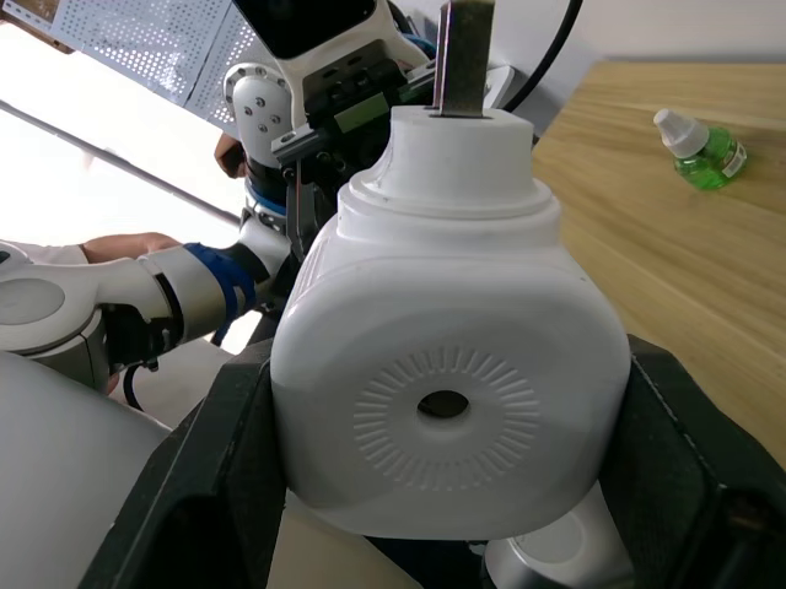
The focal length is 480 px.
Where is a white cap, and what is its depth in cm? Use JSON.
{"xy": [683, 134], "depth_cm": 37.6}
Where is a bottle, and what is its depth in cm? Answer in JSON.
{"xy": [710, 158], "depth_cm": 38.3}
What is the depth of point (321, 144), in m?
0.19
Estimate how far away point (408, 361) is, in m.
0.07
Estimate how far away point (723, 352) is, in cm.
33.2
